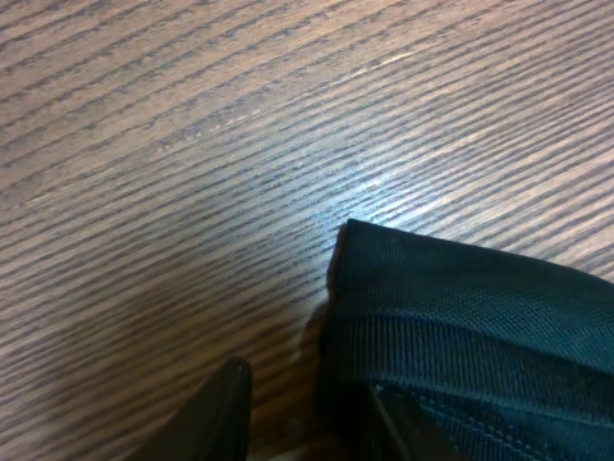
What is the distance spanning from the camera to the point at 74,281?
0.114 m

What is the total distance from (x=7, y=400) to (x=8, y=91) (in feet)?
0.285

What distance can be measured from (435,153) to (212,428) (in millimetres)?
97

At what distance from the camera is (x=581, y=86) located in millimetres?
131

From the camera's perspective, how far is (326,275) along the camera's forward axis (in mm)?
117

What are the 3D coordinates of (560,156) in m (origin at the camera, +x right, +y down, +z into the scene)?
(0.078, -0.023, 0.127)

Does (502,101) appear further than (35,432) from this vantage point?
Yes

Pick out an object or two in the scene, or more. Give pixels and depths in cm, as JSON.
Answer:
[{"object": "ribbed black hem", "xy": [511, 334], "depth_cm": 10.7}]

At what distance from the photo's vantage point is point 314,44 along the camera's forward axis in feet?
0.421

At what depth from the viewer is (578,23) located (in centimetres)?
13.4

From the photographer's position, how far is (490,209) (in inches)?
4.83

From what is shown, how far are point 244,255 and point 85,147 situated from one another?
0.056m

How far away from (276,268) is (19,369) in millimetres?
73

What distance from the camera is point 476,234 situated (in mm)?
121

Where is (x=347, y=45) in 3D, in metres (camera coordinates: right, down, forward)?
(0.013, -0.057, 0.129)

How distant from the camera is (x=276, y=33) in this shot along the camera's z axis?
128 millimetres
